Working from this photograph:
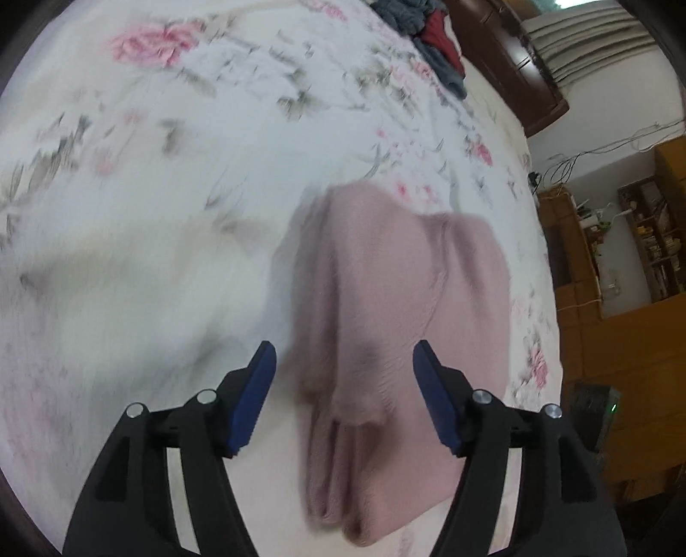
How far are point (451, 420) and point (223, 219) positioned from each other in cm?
15.0

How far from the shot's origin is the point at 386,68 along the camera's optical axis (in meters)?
0.358

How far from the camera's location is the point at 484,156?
56.2 centimetres

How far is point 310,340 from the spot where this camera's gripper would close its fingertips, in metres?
0.037

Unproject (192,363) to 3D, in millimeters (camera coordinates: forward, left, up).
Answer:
(112, 76, -41)

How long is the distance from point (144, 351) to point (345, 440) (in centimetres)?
12.1

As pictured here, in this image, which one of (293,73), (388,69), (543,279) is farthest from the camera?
(543,279)

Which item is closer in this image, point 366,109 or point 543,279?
point 366,109

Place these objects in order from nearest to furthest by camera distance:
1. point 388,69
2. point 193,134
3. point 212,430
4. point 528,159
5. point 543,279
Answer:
point 212,430
point 193,134
point 388,69
point 543,279
point 528,159

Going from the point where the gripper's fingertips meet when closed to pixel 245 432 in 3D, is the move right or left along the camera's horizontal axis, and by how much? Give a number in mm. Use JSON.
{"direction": "left", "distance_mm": 32}

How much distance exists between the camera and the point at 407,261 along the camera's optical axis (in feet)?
0.581

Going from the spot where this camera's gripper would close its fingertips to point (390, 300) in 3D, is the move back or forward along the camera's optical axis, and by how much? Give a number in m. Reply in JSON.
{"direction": "forward", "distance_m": 0.027}

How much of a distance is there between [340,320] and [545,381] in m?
0.644

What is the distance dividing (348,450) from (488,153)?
2.492 ft

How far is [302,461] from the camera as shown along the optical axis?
0.437ft

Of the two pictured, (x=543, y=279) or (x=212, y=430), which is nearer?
(x=212, y=430)

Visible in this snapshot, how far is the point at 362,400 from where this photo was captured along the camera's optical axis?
4.97 inches

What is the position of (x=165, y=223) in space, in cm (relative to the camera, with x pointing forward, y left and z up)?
(11.5, 9.6, 3.1)

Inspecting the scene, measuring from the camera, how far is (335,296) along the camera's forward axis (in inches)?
6.44

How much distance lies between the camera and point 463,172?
44.5 cm

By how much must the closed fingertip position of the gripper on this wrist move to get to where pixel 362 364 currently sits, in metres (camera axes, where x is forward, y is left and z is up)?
(0.004, -0.010, -0.010)

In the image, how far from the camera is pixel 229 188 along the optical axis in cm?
14.5

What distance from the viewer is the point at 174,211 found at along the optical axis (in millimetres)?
119

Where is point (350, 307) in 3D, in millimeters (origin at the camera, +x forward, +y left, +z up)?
(146, -4, -15)

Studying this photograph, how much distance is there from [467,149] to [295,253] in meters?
0.544

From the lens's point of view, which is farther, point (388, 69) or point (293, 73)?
point (388, 69)
